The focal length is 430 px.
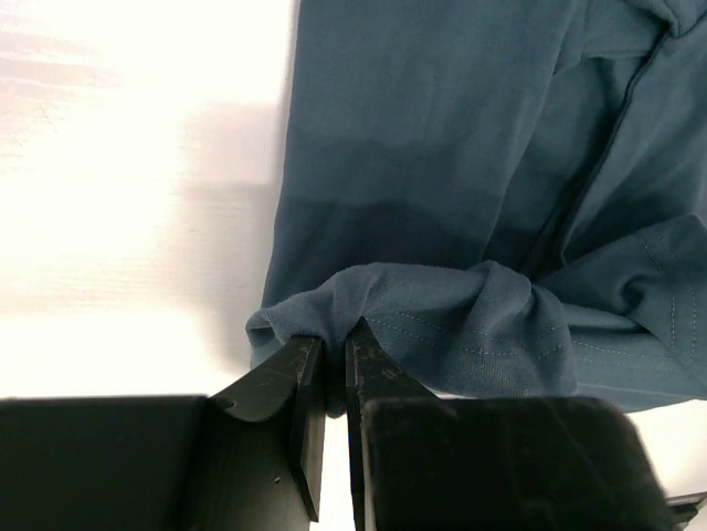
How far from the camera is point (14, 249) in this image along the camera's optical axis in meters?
0.171

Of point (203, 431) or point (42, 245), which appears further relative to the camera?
point (42, 245)

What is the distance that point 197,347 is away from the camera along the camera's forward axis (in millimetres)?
221

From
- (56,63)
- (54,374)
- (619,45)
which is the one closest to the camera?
(56,63)

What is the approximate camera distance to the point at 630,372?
0.173 m

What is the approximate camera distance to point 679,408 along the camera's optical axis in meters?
0.347

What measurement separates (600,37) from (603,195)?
6.8 centimetres

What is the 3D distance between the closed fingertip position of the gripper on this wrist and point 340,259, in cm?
5.0

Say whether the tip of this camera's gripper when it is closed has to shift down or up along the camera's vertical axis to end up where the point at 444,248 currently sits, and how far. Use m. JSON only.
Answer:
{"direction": "up", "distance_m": 0.027}

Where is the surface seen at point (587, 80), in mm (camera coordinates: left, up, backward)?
(-98, 81, -181)

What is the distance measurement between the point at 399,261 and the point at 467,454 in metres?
0.173

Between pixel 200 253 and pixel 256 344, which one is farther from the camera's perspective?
pixel 200 253

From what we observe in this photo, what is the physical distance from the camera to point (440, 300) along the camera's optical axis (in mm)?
146

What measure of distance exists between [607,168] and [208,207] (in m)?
0.174

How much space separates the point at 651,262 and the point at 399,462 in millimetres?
180

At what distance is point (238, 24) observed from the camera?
0.145 m

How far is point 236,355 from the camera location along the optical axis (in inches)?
9.07

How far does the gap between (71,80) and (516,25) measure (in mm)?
159

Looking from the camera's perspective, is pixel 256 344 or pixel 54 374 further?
pixel 54 374

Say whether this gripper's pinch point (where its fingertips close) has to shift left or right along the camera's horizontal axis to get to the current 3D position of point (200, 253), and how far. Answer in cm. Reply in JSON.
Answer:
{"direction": "left", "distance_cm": 6.3}

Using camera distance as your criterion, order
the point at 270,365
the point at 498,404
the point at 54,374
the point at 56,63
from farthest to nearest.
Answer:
the point at 54,374
the point at 56,63
the point at 270,365
the point at 498,404

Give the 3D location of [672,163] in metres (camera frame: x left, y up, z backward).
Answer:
(-0.143, 0.049, -0.193)

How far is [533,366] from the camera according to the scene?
152mm

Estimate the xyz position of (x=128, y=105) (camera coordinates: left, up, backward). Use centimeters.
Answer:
(8.1, 5.9, -15.1)

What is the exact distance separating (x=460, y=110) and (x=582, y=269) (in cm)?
8.7

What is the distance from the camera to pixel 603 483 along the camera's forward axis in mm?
30

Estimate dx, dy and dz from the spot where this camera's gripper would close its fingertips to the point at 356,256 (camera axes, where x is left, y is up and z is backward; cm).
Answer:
(-0.6, 2.3, -4.7)
